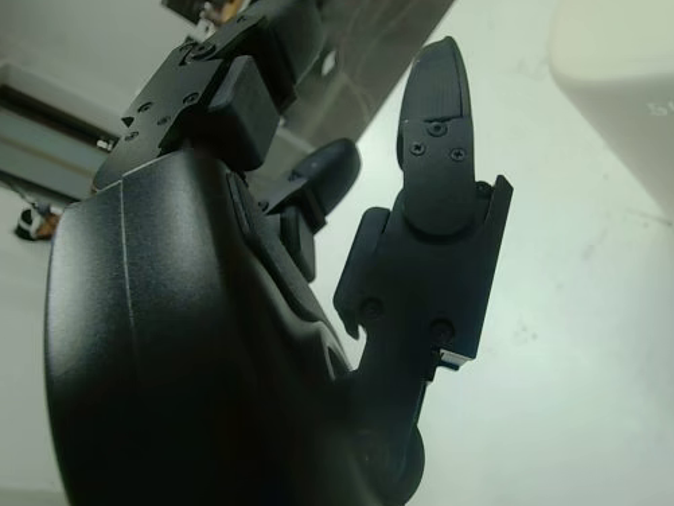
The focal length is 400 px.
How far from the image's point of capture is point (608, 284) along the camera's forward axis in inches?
9.71

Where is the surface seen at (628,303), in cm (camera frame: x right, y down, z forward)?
(17.7, 3.1, 23.4)

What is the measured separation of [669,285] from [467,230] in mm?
219

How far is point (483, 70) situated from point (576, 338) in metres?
0.279

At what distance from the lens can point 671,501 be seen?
0.623ft

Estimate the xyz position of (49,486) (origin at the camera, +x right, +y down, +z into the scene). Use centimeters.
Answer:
(-89.2, 72.4, 125.6)

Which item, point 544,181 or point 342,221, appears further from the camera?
point 342,221

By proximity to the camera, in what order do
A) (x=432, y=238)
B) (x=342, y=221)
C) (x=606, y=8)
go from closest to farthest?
(x=432, y=238), (x=606, y=8), (x=342, y=221)

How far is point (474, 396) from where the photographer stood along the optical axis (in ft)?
0.959

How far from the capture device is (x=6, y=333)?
5.271 ft

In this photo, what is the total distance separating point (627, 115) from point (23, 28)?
3.824m

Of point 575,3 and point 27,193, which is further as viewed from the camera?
point 27,193

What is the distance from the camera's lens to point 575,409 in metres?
0.239

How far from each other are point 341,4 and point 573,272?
105.99 inches

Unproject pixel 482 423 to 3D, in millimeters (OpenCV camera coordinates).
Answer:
(104, 122, 281)

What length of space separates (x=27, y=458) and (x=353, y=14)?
248.3 cm

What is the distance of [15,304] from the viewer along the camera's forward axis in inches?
67.34

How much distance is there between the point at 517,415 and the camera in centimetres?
26.4

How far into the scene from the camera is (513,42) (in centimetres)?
37.8

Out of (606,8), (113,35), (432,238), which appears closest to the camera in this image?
(432,238)

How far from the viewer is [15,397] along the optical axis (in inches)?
56.42

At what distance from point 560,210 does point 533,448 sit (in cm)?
16.6

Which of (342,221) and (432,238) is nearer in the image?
(432,238)
